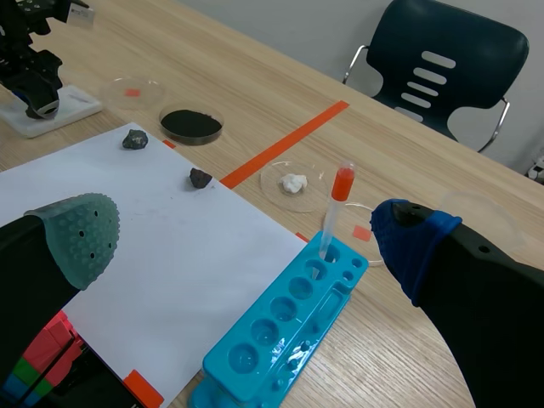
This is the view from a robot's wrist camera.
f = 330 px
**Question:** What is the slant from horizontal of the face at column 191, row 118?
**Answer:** 1°.

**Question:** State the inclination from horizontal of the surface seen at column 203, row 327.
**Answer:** 1°.

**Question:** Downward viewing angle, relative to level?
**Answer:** 46°.

